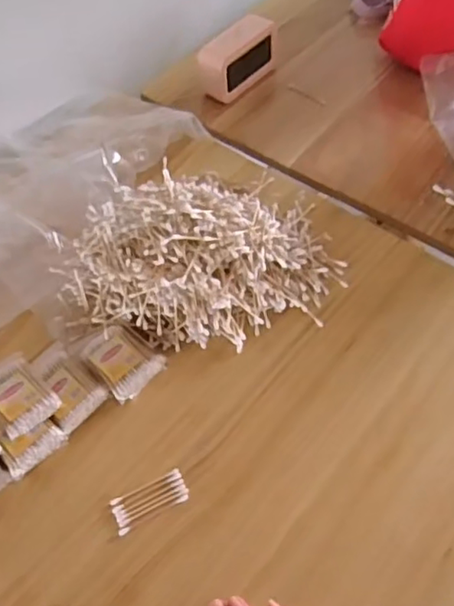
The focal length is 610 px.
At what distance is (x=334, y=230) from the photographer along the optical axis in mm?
785

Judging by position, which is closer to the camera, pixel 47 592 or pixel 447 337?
pixel 47 592

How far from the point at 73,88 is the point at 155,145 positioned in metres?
0.163

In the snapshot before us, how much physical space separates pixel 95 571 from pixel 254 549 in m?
0.150

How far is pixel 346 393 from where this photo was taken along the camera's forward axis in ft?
2.108

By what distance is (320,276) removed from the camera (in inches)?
28.18

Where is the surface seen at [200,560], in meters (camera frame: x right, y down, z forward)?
(-0.024, 0.240, 0.556)

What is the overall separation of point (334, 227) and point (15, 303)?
41.2cm

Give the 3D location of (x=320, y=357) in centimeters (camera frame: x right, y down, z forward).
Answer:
(10.3, 6.1, 67.0)

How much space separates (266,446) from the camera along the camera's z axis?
0.607 meters

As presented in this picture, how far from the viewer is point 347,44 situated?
1.071 meters

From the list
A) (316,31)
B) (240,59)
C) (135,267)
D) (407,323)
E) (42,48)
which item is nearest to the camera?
(135,267)

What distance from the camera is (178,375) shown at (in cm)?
65.5

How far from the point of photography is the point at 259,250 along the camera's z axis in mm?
659

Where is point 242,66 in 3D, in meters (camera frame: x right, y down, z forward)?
(0.024, -0.360, 0.941)

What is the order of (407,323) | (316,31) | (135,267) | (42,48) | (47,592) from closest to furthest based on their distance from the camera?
1. (47,592)
2. (135,267)
3. (407,323)
4. (42,48)
5. (316,31)

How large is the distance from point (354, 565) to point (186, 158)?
57.4cm

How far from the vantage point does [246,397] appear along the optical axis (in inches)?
25.07

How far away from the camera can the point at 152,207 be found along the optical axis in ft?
2.119

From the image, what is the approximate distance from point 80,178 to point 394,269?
40.5cm

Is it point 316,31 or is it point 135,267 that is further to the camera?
point 316,31

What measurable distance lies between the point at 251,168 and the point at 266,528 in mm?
492

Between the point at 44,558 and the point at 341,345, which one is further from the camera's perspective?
the point at 341,345
